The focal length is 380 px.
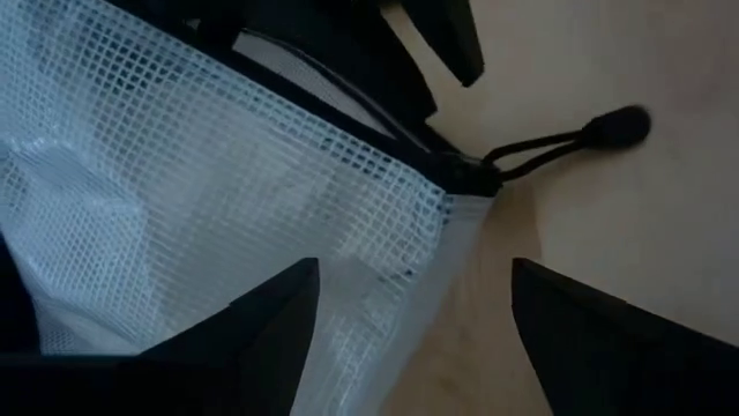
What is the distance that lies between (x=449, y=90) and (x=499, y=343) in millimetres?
112

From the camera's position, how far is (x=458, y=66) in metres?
0.098

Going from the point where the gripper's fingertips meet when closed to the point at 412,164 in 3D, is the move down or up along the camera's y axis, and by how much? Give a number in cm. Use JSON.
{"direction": "up", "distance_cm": 3.3}

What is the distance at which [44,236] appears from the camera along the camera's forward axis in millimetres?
151

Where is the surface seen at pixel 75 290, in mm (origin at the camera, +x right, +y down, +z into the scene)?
(-121, 32, 151)

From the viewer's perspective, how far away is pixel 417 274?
11.7cm

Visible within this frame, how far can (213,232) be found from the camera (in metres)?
0.131

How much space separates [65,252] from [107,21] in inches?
3.65

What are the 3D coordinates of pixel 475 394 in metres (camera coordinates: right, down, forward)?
(0.035, 0.062, 0.126)

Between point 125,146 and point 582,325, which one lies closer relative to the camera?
point 582,325

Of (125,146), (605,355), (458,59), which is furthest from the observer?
(125,146)

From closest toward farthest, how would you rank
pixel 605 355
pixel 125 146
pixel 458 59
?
pixel 605 355, pixel 458 59, pixel 125 146

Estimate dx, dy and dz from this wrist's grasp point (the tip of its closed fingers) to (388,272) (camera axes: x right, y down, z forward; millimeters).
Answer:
(-5, 0, 9)

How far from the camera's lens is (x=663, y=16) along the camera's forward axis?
139 mm

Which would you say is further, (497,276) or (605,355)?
(497,276)

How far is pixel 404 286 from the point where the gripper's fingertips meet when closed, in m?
0.010

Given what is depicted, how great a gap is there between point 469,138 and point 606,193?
5.7 centimetres

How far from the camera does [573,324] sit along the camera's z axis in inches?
2.90

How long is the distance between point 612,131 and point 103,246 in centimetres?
19.2

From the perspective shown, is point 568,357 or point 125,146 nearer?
point 568,357

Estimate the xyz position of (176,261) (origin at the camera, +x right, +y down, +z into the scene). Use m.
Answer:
(-0.071, 0.018, 0.135)

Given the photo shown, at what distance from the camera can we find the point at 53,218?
0.487 ft

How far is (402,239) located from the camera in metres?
0.115

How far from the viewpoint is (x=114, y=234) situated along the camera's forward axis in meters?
0.139

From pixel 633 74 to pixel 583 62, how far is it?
0.73 inches

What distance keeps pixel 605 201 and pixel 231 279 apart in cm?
13.4

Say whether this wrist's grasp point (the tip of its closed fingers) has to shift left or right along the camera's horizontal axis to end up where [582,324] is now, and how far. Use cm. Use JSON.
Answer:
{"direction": "right", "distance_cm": 3.0}
